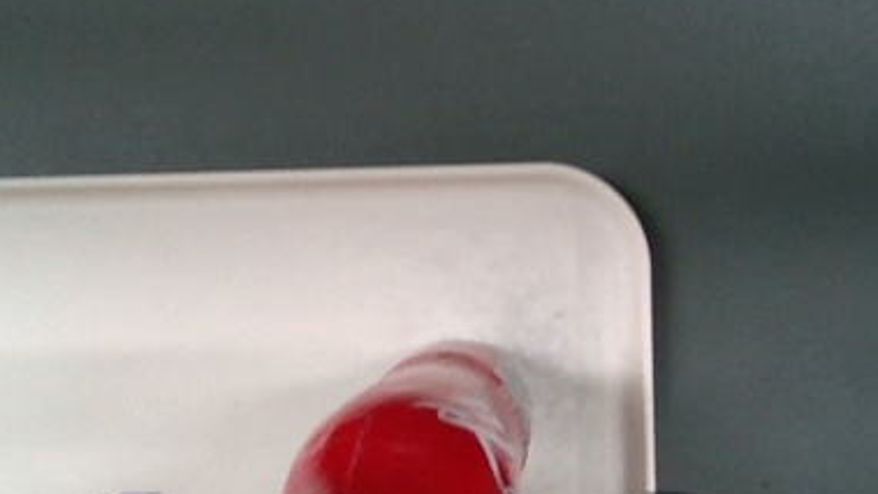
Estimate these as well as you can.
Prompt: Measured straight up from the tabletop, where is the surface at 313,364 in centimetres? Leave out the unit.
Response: 0.0

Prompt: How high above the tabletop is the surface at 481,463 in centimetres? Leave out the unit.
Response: 11.6

